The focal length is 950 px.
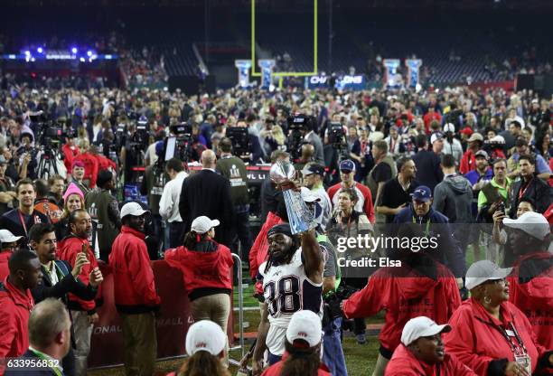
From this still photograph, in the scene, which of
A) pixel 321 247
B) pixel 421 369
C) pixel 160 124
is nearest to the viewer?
pixel 421 369

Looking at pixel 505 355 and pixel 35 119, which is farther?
pixel 35 119

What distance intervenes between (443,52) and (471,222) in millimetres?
39896

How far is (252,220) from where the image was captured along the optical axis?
12.4 m

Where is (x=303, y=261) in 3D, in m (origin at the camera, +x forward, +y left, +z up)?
(5.74, -0.16, -0.44)

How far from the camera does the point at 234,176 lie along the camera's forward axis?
36.7 ft

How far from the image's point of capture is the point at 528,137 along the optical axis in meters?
13.9

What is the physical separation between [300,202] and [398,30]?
47.3 m

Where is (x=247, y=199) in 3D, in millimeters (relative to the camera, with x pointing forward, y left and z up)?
(11258, 348, -134)

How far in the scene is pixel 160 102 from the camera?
26.6m

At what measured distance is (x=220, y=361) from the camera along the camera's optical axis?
169 inches

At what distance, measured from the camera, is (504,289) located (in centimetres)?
550

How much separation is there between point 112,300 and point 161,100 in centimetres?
2017

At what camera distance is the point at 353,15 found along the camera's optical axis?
51.3 metres

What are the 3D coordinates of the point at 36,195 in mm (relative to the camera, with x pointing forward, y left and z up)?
(9414, 2378, -76)

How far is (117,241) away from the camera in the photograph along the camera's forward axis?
7500 millimetres

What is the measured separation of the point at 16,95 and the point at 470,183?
79.1 ft

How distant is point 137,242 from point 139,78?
35.7 metres

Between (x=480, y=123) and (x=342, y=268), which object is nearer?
(x=342, y=268)

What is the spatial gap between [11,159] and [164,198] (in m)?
3.79

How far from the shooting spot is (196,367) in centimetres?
422

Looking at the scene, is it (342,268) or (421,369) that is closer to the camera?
(421,369)

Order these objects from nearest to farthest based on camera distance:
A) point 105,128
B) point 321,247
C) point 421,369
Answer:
point 421,369 → point 321,247 → point 105,128
